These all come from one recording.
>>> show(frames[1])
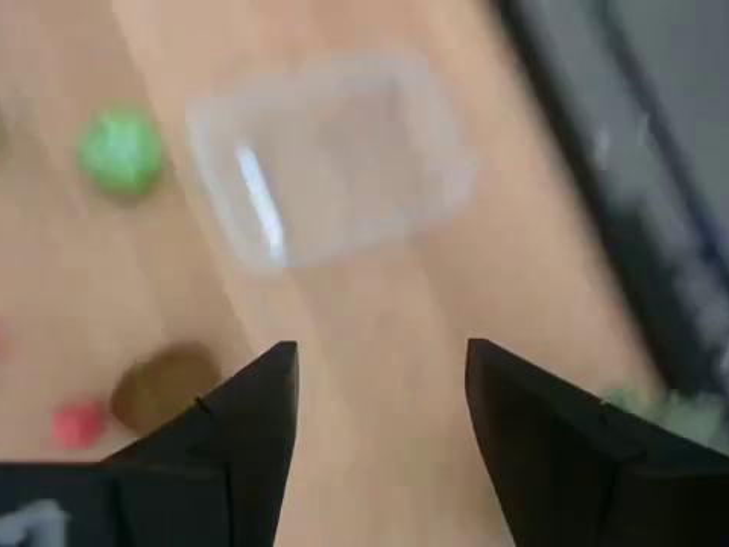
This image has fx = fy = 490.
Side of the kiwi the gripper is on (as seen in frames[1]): right
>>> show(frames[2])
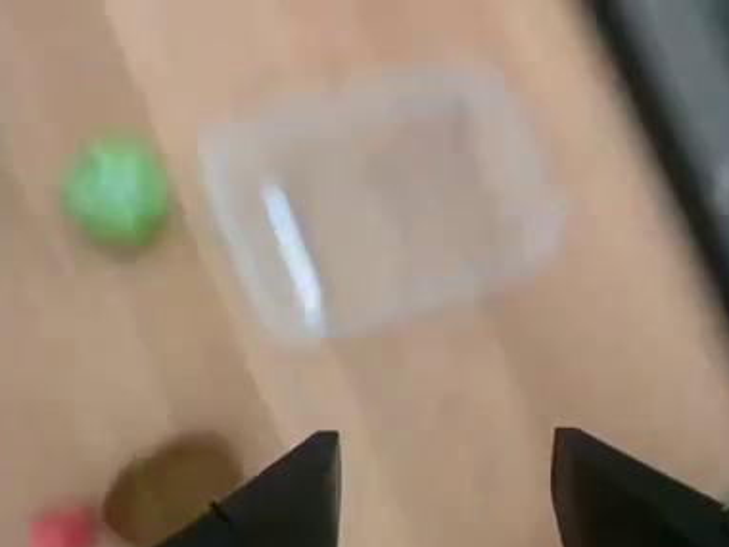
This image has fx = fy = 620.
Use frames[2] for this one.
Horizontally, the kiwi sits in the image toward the left.
